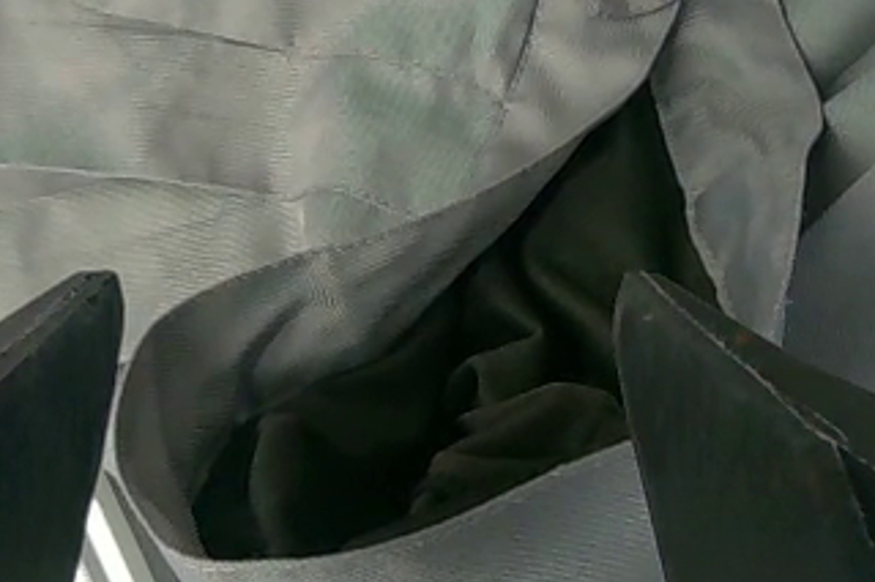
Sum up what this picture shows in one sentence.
A close-up of creased grey fabric with an opening that reveals a dark inside, with a gripper's two dark jaws at the left and right.

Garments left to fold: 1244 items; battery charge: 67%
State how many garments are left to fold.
There are 1244 items left to fold.

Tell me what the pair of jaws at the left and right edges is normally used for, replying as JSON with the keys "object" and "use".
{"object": "gripper jaws", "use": "grasping and holding objects"}

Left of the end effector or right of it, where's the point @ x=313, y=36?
left

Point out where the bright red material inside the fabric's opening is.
The material inside the opening isn't bright red; it is very dark, almost black.

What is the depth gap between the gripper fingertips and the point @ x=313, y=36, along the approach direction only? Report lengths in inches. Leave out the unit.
7

